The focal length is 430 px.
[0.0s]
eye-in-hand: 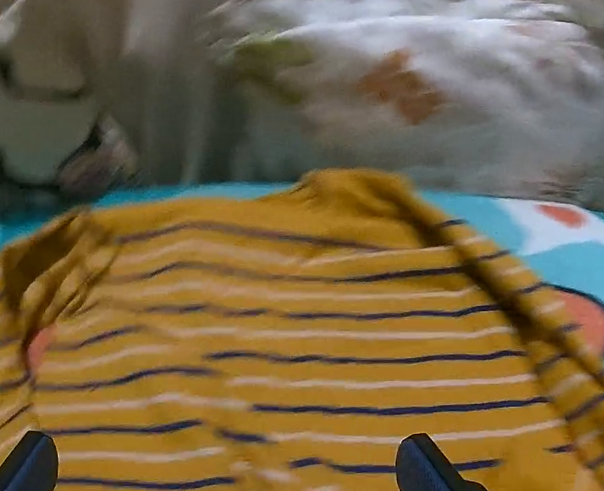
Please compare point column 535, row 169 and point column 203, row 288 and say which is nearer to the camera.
Point column 203, row 288.
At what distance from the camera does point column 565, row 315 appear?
28.2 centimeters.
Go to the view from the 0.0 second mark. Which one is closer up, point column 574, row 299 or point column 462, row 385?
Point column 462, row 385.
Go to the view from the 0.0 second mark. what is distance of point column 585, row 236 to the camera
39.6 centimeters.
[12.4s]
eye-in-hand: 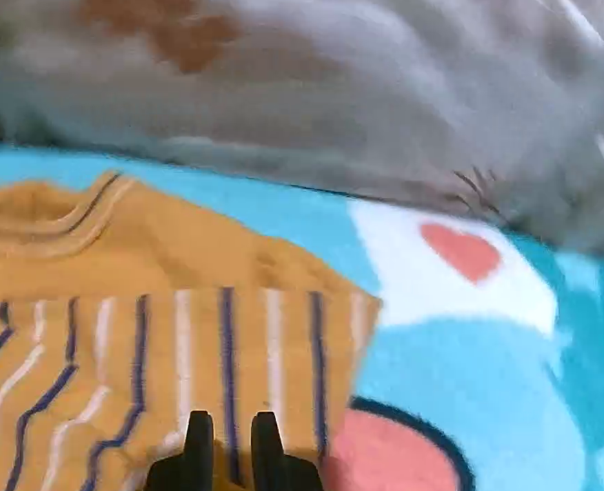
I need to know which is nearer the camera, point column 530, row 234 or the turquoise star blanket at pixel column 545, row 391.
The turquoise star blanket at pixel column 545, row 391.
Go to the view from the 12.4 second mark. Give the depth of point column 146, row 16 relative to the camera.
16.6 centimeters.
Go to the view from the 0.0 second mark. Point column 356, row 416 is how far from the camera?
26.4 centimeters.
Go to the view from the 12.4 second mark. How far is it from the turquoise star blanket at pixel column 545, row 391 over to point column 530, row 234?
12.4 centimeters.
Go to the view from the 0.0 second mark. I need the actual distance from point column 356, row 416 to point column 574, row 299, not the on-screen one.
23.8 centimeters.
